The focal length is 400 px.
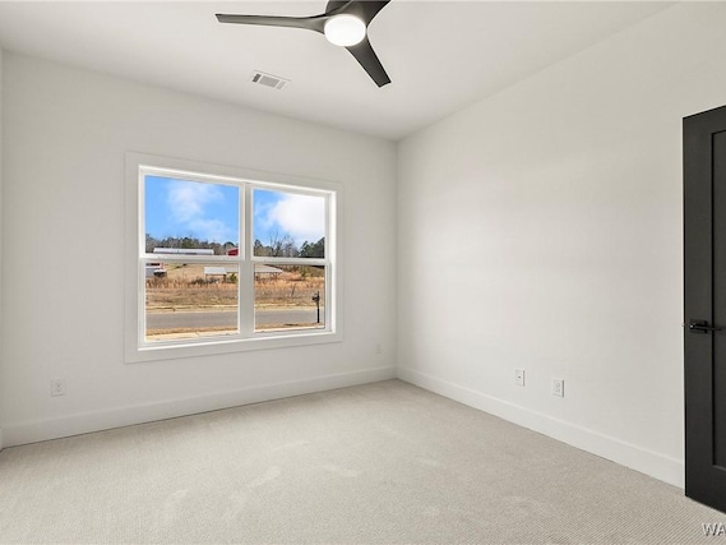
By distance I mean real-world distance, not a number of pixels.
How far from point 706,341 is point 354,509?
207 centimetres

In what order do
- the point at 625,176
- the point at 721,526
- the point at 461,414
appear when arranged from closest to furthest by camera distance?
the point at 721,526
the point at 625,176
the point at 461,414

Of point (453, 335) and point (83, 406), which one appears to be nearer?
point (83, 406)

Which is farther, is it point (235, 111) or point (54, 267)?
point (235, 111)

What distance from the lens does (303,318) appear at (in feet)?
13.7

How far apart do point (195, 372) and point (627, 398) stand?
3.24 meters

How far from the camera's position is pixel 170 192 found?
344cm

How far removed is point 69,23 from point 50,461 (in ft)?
9.07

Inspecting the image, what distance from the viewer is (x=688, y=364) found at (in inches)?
88.7

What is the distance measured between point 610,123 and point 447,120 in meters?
1.61

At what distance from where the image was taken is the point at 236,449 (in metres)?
2.69

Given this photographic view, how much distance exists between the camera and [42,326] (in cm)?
282

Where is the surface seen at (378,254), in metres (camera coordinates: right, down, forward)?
(0.17, -0.20, 4.53)

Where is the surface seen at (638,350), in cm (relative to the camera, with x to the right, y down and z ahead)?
(171, 48, 251)

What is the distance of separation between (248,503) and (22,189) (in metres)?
2.64

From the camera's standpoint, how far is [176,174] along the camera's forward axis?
3.42m

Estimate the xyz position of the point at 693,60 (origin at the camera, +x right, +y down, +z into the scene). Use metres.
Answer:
(1.85, -1.18, 2.27)

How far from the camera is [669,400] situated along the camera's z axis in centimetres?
237

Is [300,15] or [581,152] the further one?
[581,152]

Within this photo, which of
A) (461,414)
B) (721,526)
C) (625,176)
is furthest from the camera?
(461,414)

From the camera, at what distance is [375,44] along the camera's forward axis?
8.89 feet

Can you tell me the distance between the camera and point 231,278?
3751 mm

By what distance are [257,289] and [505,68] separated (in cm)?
285
